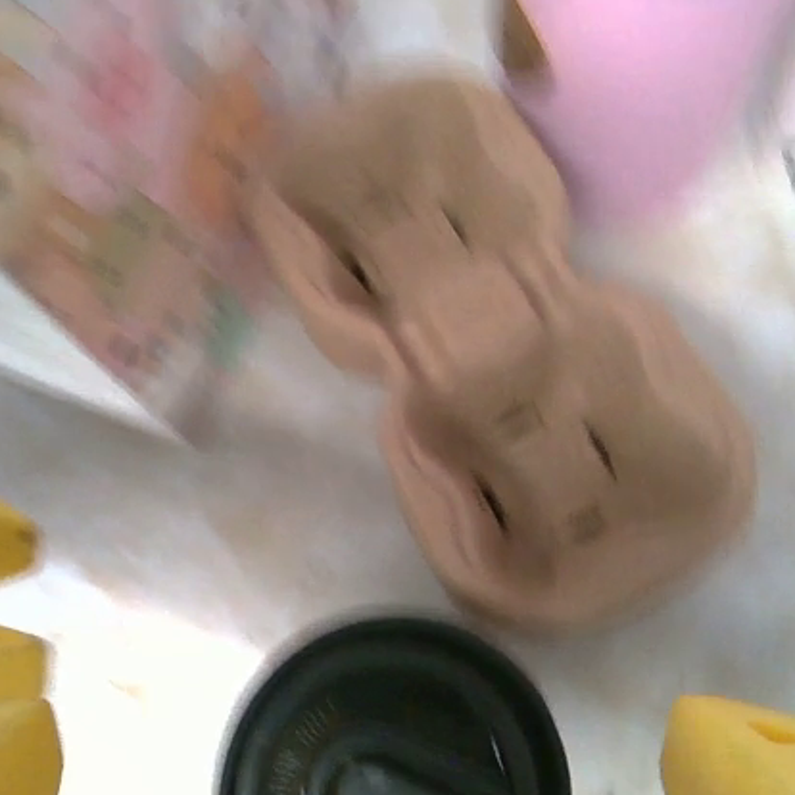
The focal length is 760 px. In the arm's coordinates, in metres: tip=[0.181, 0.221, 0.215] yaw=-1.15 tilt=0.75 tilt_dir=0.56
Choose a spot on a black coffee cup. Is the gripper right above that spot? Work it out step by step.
Black coffee cup: pixel (396, 772)
Spot straight below the gripper: (410, 706)
Offset right in the image ≈ -0.003 m
Offset up in the image ≈ -0.015 m
Image right, in the arm's axes = (cos(yaw), sin(yaw)) = (cos(-1.15), sin(-1.15)) = (0.408, -0.913)
Image up, in the arm's axes = (-sin(yaw), cos(yaw)) = (0.913, 0.408)
Move = offset right × image right + offset up × image up = -0.003 × (0.408, -0.913) + (-0.015) × (0.913, 0.408) = (-0.015, -0.003) m
New position = tip + move = (0.181, 0.221) + (-0.015, -0.003) = (0.166, 0.218) m
Length of the move = √((-0.015)² + (-0.003)²) = 0.015 m
Lined up (within 0.02 m)? 0.015 < 0.02, so yes
